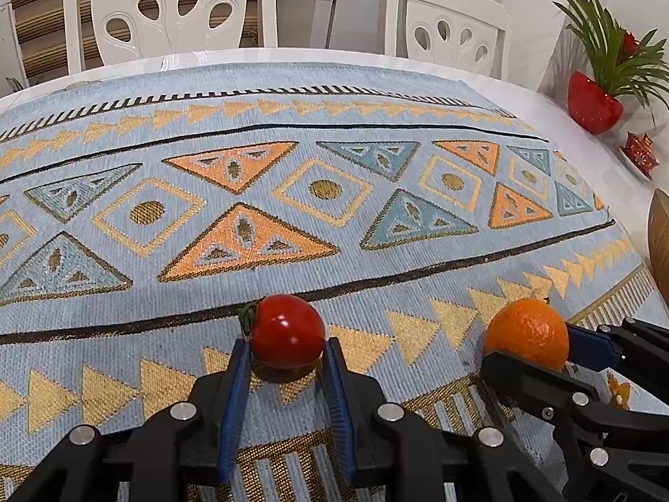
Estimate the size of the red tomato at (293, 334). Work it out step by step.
True size ≈ 2.6 cm
Edge pixels: (252, 325), (324, 341)
Size in pixels = √((324 − 252)² + (341 − 325)²) = 74 px
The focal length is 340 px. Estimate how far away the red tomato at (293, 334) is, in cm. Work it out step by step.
Depth = focal length × true size ÷ size in pixels = 340 × 2.6 ÷ 74 = 11.9 cm
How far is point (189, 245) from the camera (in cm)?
15.8
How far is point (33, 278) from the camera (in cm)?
13.5
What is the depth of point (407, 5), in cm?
45.6
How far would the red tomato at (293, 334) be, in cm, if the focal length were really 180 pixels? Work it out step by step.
Depth = focal length × true size ÷ size in pixels = 180 × 2.6 ÷ 74 = 6.3 cm
